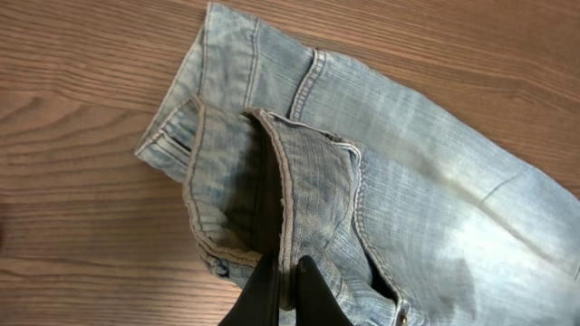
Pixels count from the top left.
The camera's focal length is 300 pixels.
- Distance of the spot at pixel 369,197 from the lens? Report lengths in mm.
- 277 millimeters
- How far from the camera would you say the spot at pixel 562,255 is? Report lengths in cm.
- 34.5 centimeters
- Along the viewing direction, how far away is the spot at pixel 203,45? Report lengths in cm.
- 23.6 centimeters
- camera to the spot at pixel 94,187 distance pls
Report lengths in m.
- 0.229 meters
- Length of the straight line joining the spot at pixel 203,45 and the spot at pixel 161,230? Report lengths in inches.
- 6.1 inches
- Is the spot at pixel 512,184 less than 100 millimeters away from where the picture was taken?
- no
